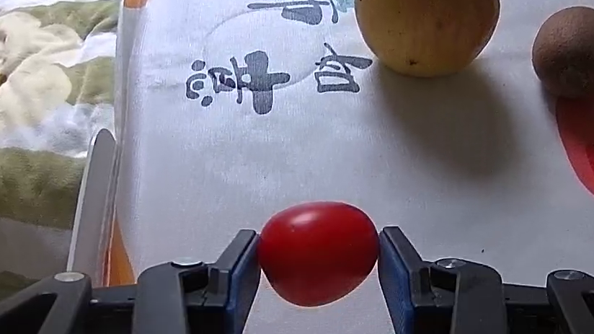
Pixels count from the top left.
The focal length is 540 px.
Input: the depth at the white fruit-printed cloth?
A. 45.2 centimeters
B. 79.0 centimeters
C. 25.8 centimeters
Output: C
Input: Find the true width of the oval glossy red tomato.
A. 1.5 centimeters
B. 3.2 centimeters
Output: B
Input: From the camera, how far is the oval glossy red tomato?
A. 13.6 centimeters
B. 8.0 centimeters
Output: A
